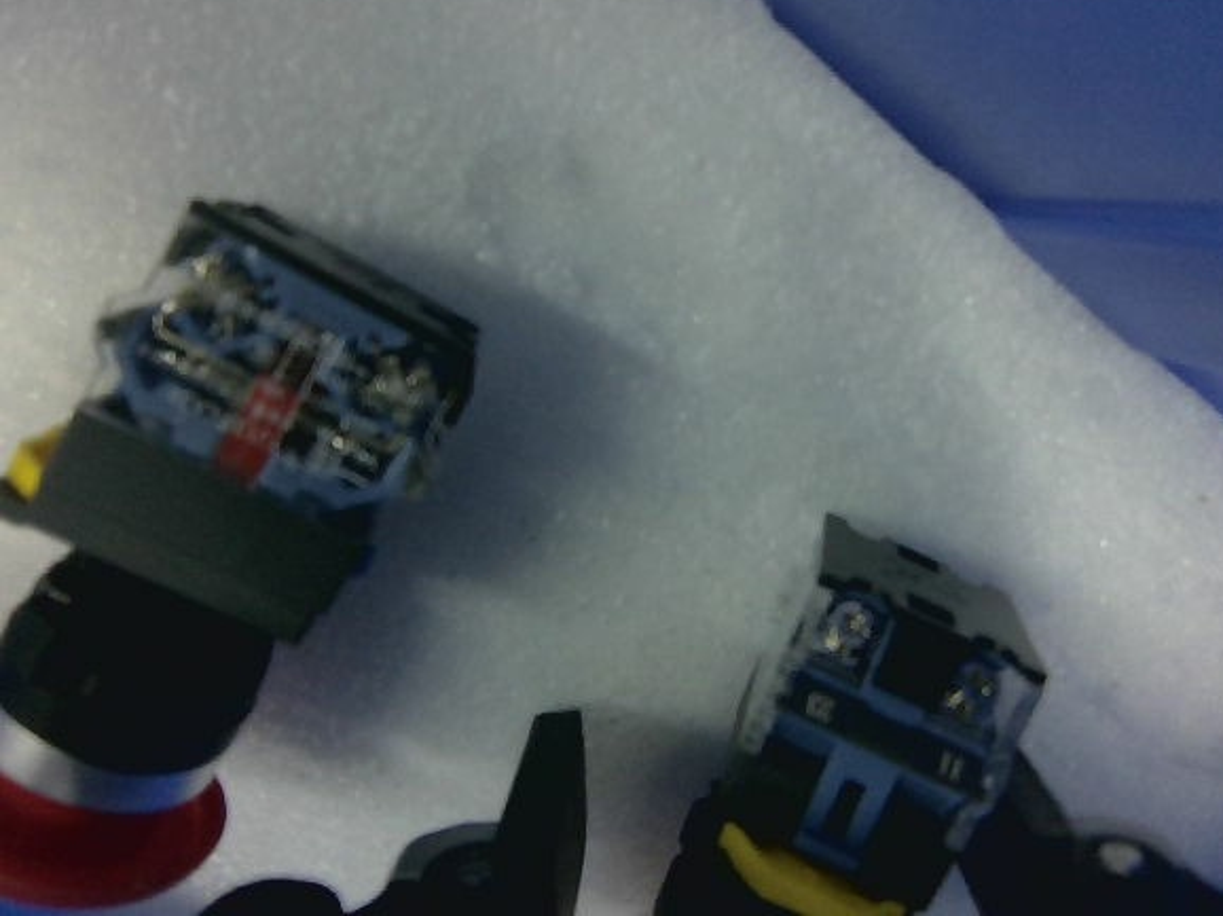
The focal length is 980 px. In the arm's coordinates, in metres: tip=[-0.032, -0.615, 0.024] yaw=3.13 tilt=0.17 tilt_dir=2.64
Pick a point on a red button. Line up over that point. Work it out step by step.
Red button: at (106, 845)
Going straight down, the gripper lands at: (759, 763)
Error right in the picture ≈ -0.085 m
Error up in the picture ≈ 0.017 m, after correcting for the viewing angle (in raw pixels, the point is below the landing spot)
Picture right, in the arm's axes = (cos(yaw), sin(yaw)) = (cos(3.13), sin(3.13)) = (-1.000, 0.012)
Picture up, in the arm's axes = (-sin(yaw), cos(yaw)) = (-0.012, -1.000)
Move = error right × picture right + error up × picture up = -0.085 × (-1.000, 0.012) + 0.017 × (-0.012, -1.000) = (0.085, -0.018) m
Target = tip + move = (-0.032, -0.615) + (0.085, -0.018) = (0.053, -0.633) m
Length of the move = √(0.085² + (-0.018)²) = 0.087 m
Lined up before the move (within 0.02 m)? 0.087 ≥ 0.02, so no
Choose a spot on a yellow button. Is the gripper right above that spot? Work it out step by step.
Yellow button: at (881, 747)
Going straight down, the gripper lands at: (759, 763)
Error right in the picture ≈ 0.008 m
Error up in the picture ≈ 0.022 m
Picture right, in the arm's axes = (cos(yaw), sin(yaw)) = (cos(3.13), sin(3.13)) = (-1.000, 0.012)
Picture up, in the arm's axes = (-sin(yaw), cos(yaw)) = (-0.012, -1.000)
Move = error right × picture right + error up × picture up = 0.008 × (-1.000, 0.012) + 0.022 × (-0.012, -1.000) = (-0.008, -0.022) m
Target = tip + move = (-0.032, -0.615) + (-0.008, -0.022) = (-0.040, -0.637) m
Length of the move = √((-0.008)² + (-0.022)²) = 0.023 m
Lined up (within 0.02 m)? 0.023 ≥ 0.02, so no
